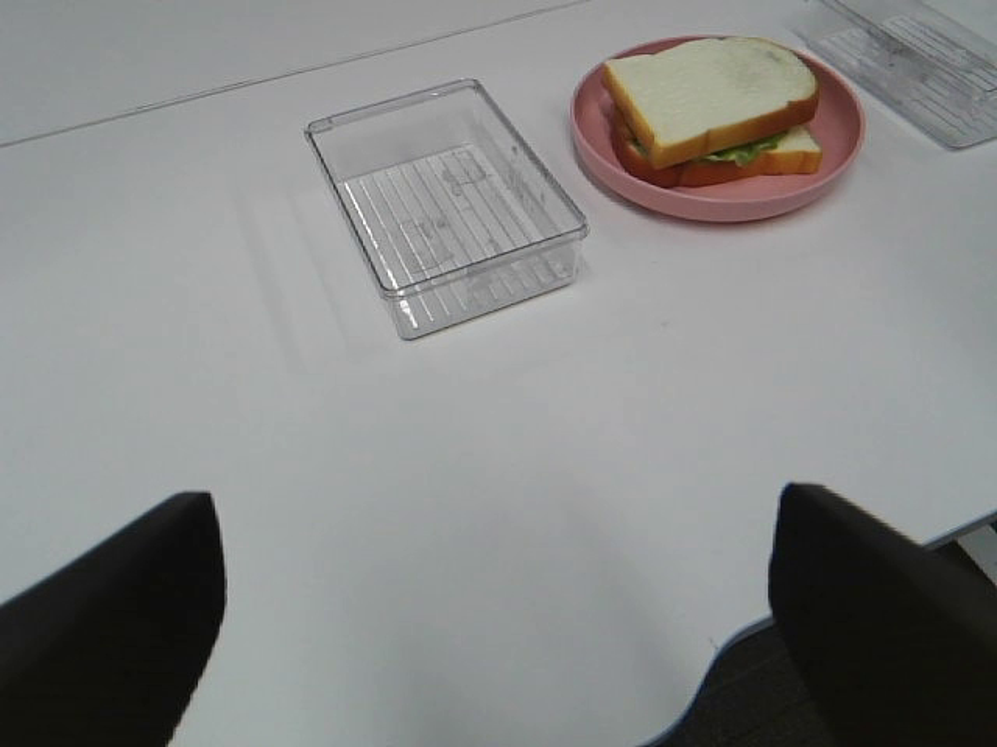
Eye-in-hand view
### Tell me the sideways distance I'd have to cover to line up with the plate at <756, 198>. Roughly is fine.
0.18 metres right

